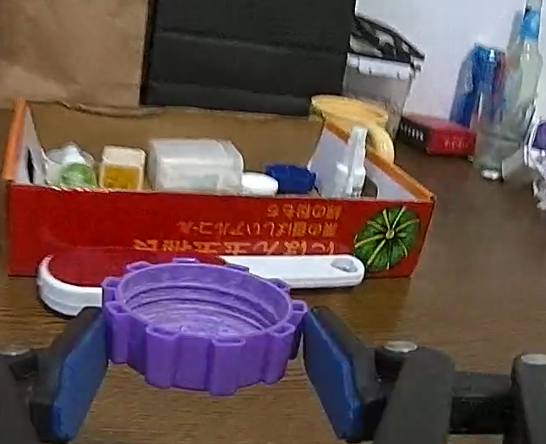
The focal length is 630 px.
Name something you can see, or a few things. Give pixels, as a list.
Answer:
- purple cap [204,325]

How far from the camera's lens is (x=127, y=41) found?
2.545 feet

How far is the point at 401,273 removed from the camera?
1.717ft

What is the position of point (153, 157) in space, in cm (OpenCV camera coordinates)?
(-11.5, -6.1, 59.9)

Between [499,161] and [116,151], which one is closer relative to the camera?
[116,151]

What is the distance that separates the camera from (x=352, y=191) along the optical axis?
0.577m

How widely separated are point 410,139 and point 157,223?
594mm

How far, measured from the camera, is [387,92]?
85.9cm

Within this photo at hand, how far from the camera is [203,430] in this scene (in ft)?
1.053

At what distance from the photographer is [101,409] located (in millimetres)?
318

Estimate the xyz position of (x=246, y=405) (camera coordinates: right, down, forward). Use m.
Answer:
(-0.014, 0.104, 0.347)

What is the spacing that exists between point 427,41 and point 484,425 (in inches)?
36.76

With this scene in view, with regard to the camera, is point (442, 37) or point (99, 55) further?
point (442, 37)

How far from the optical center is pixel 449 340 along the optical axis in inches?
17.58

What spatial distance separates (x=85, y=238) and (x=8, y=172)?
7.0cm

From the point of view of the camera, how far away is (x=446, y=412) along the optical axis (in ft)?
0.283

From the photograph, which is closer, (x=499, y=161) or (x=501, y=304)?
(x=501, y=304)

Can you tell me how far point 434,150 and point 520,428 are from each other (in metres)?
0.860
